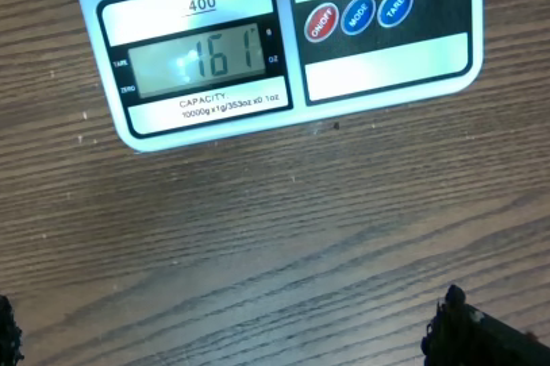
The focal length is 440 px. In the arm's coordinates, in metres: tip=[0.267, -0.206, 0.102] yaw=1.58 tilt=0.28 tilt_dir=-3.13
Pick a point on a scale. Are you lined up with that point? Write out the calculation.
Scale: pixel (380, 73)
Spot straight below the gripper: (232, 198)
Error right in the picture ≈ 0.060 m
Error up in the picture ≈ 0.057 m
Picture right, in the arm's axes = (cos(yaw), sin(yaw)) = (cos(1.58), sin(1.58)) = (-0.009, 1.000)
Picture up, in the arm's axes = (-sin(yaw), cos(yaw)) = (-1.000, -0.009)
Move = error right * picture right + error up * picture up = 0.060 * (-0.009, 1.000) + 0.057 * (-1.000, -0.009) = (-0.058, 0.059) m
Target = tip + move = (0.267, -0.206) + (-0.058, 0.059) = (0.209, -0.147) m
Distance to move = sqrt((-0.058)^2 + 0.059^2) = 0.083 m
Lined up (within 0.02 m)? 0.083 >= 0.02, so no
